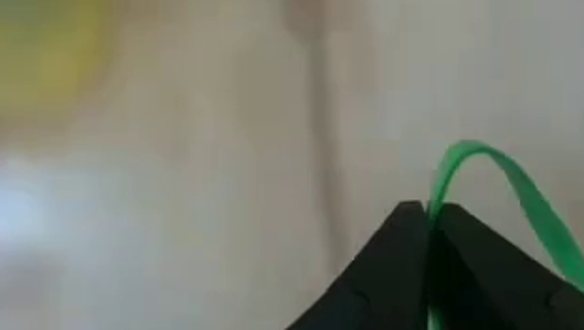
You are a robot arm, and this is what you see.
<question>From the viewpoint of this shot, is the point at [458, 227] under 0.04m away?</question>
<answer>Nope.</answer>
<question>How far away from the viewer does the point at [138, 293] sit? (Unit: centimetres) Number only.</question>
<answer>16.5</answer>
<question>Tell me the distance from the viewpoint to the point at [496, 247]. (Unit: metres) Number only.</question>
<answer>0.083</answer>
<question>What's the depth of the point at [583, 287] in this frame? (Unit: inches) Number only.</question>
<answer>4.8</answer>
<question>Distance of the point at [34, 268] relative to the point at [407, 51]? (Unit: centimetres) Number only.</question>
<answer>11.8</answer>
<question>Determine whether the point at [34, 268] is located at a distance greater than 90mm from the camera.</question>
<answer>Yep.</answer>
